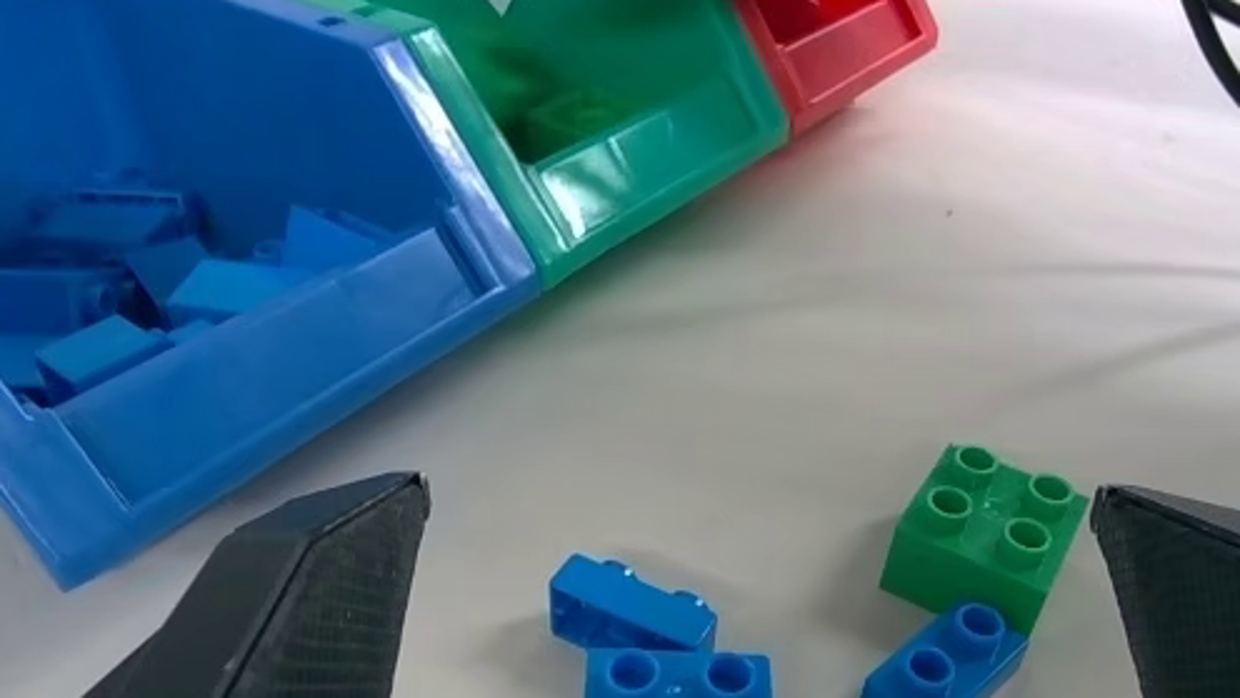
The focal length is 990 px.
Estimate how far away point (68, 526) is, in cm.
16.7
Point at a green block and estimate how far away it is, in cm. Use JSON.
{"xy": [986, 534], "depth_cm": 20.1}
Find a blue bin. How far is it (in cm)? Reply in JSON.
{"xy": [71, 61], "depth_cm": 26.4}
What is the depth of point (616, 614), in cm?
18.4
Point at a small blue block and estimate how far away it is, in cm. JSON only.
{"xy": [921, 696], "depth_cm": 17.4}
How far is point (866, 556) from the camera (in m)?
0.211
